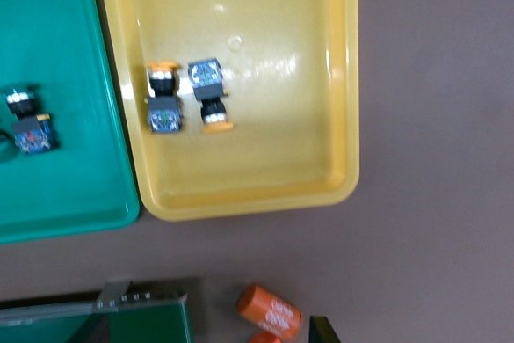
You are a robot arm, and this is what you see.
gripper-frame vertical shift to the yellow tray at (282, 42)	up by 214 millimetres
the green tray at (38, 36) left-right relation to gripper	left
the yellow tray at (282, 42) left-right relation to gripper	right
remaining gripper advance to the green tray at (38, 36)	249 millimetres
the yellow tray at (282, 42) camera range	391 millimetres
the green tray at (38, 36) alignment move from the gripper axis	left by 211 millimetres, then up by 219 millimetres
